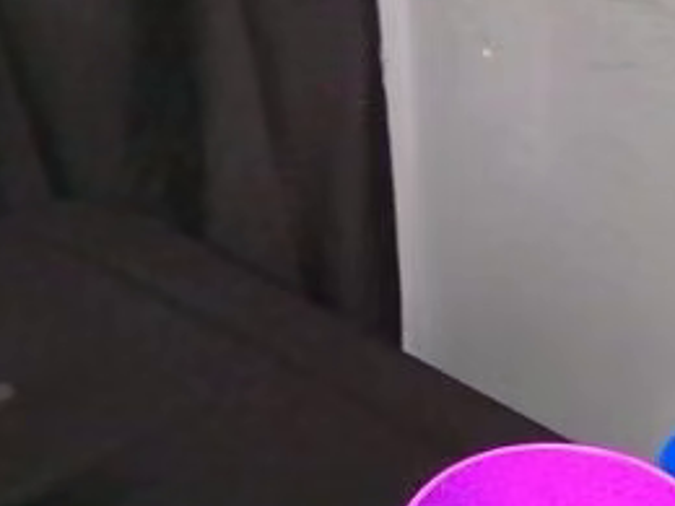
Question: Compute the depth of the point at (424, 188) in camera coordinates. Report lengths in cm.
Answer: About 100.5 cm

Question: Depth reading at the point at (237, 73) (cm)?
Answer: About 90.0 cm

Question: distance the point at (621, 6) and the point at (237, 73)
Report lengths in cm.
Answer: About 33.7 cm

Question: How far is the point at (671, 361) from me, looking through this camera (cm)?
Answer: About 83.7 cm

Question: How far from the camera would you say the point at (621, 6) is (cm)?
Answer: About 73.6 cm

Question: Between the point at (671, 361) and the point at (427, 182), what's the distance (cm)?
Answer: About 29.8 cm

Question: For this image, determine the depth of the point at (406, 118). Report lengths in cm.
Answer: About 97.2 cm

